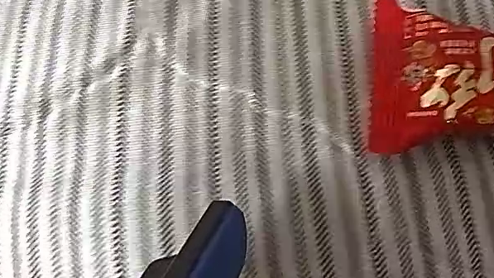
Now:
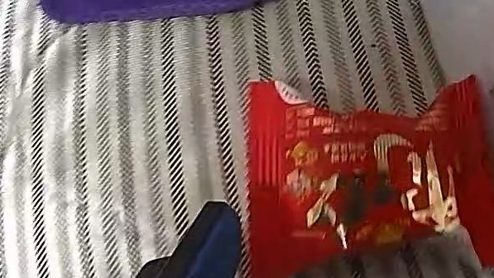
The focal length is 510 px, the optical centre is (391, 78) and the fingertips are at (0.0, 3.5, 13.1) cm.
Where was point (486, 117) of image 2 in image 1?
out of view
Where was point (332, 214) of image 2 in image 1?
[444, 97]
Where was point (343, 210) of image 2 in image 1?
[454, 93]
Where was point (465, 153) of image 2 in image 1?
out of view
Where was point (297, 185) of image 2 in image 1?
[414, 74]
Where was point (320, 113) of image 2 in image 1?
[436, 19]
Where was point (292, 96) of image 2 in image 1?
[412, 6]
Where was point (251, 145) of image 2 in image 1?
[373, 43]
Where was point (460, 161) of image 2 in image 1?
out of view
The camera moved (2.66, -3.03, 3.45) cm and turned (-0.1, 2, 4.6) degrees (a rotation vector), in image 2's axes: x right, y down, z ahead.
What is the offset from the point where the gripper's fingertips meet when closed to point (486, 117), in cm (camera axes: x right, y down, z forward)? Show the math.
In image 1: out of view, so can't triangulate
Depth: about 14.6 cm
Right of the camera = (x - centre x) * depth / focal length = (486 - 391) * 14.6 / 510 = 2.7 cm
Down from the camera = (y - centre y) * depth / focal length = (117 - 78) * 14.6 / 510 = 1.1 cm
Offset = (right, down, depth) - fingertips = (2.7, 1.1, 14.6) - (0.0, 3.5, 13.1) = (2.7, -2.4, 1.5) cm
Is that point where the fingertips would close? no
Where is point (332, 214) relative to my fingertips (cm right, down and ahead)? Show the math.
In image 1: (444, 97)
Lens distortion: small
Corrected for the turn = (444, 97) rotated by (0.1, -2, -4.6) degrees = (427, 92)
Parallax in y = 92 - 214 = -122 px
Pixels from centre = 92 - 78 = 14 px
Depth = (focal length * move down - pixels from centre * move ahead) / parallax = (510 * (-3.03) - 14 * 3.45) / (-122) = (-1545.3 - 48.3) / (-122) = -1593.6 / (-122) = 13.1 cm
Right of the camera = (x - centre x) * depth / focal length = (332 - 391) * 13.1 / 510 = -1.5 cm
Down from the camera = (y - centre y) * depth / focal length = (214 - 78) * 13.1 / 510 = 3.5 cm
Offset = (right, down, depth) - fingertips = (-1.5, 3.5, 13.1) - (0.0, 3.5, 13.1) = (-1.5, 0.0, 0.0) cm
Is that point where the fingertips would close? yes
